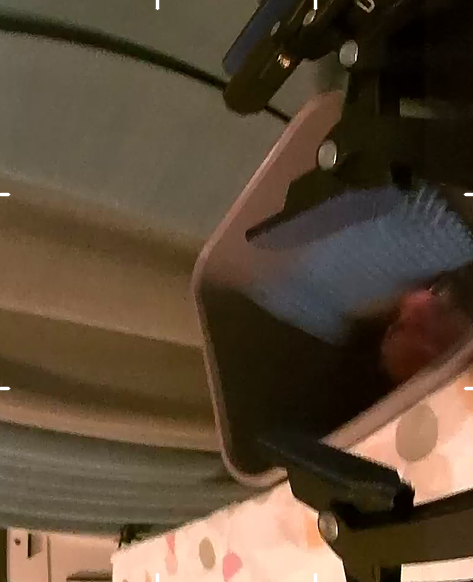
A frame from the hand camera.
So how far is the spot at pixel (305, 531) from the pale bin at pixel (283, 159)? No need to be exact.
11 in

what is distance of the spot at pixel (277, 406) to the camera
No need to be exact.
11 in

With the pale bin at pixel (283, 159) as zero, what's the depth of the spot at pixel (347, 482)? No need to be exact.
-9 in

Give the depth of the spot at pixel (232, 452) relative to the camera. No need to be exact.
9 in

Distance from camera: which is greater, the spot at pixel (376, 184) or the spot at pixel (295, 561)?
The spot at pixel (295, 561)

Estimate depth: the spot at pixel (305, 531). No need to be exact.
8 in

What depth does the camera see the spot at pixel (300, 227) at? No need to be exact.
4 in

